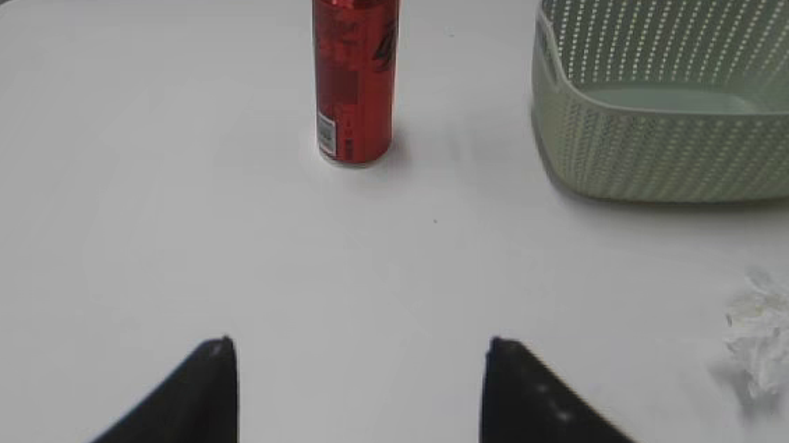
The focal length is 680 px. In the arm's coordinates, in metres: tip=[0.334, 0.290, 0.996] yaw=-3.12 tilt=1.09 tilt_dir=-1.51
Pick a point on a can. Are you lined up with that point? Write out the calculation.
Can: pixel (354, 57)
Spot straight below the gripper: below the image
Gap right in the image ≈ -0.010 m
Gap up in the image ≈ 0.296 m
Image right, in the arm's axes = (cos(yaw), sin(yaw)) = (cos(-3.12), sin(-3.12)) = (-1.000, -0.022)
Image up, in the arm's axes = (-sin(yaw), cos(yaw)) = (0.022, -1.000)
Move = gap right * image right + gap up * image up = -0.010 * (-1.000, -0.022) + 0.296 * (0.022, -1.000) = (0.017, -0.296) m
New position = tip + move = (0.334, 0.290) + (0.017, -0.296) = (0.351, -0.006) m
Distance to move = sqrt(0.017^2 + (-0.296)^2) = 0.296 m
Lined up (within 0.02 m)? 0.296 >= 0.02, so no
